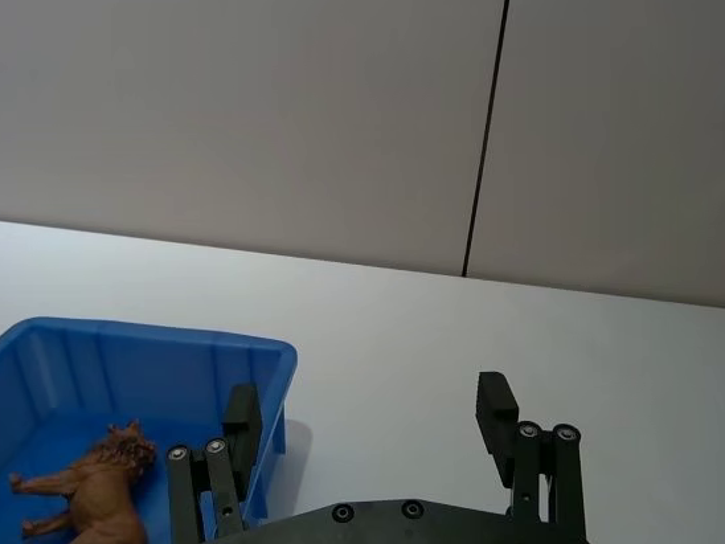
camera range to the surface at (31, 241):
0.56 meters
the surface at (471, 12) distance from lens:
0.44 meters
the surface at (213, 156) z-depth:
0.54 meters
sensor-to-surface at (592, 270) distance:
0.53 meters
